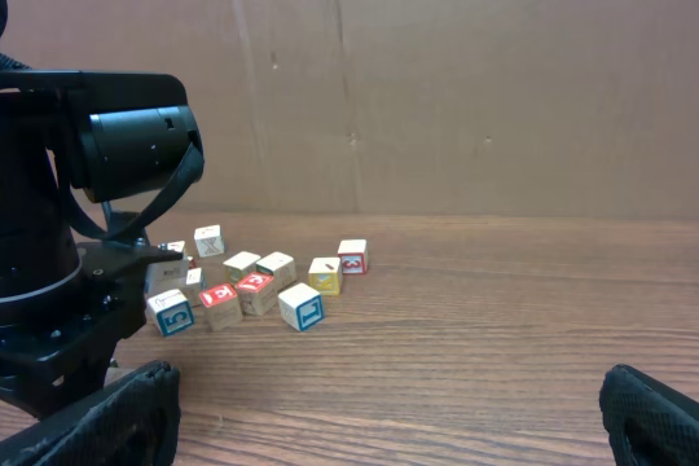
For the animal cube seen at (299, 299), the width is four centimetres.
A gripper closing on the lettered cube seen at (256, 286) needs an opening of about four centimetres.
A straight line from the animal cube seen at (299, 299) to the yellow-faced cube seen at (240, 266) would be eleven centimetres long.
